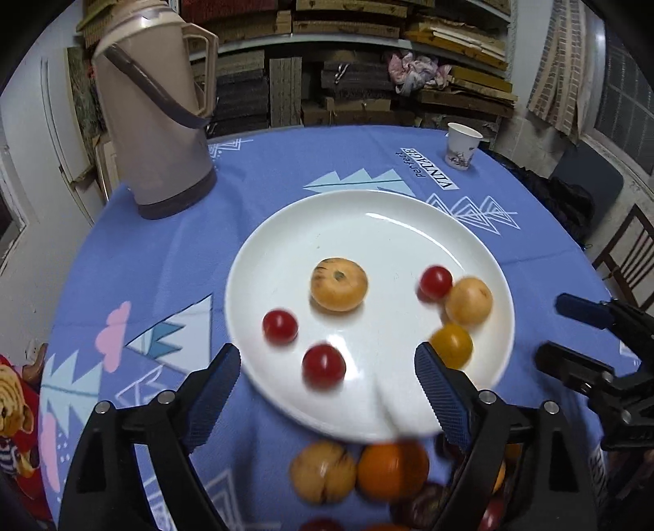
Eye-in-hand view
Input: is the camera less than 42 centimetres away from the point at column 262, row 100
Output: no
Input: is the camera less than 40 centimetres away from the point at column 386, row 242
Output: yes
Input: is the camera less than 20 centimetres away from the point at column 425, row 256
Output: no
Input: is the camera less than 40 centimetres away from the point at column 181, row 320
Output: yes
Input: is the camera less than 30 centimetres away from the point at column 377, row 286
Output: yes
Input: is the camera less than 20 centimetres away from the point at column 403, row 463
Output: yes
